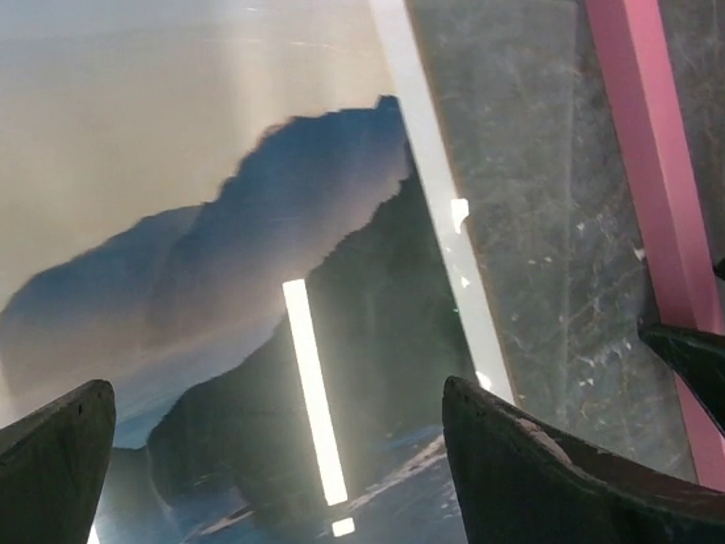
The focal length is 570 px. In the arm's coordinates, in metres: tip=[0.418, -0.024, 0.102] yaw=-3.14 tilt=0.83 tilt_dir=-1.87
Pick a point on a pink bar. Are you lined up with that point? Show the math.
Pink bar: pixel (628, 29)
Spot straight below the gripper: (211, 343)
Gap right in the picture ≈ 0.196 m
Gap up in the picture ≈ 0.140 m
Picture right, in the arm's axes = (cos(yaw), sin(yaw)) = (cos(-3.14), sin(-3.14)) = (-1.000, -0.002)
Picture up, in the arm's axes = (-sin(yaw), cos(yaw)) = (0.002, -1.000)
Move = gap right × picture right + gap up × picture up = 0.196 × (-1.000, -0.002) + 0.140 × (0.002, -1.000) = (-0.196, -0.140) m
Goal = tip + move = (0.418, -0.024) + (-0.196, -0.140) = (0.222, -0.164) m
Length of the move = √((-0.196)² + (-0.140)²) = 0.241 m
Lined up (within 0.02 m)? 0.241 ≥ 0.02, so no
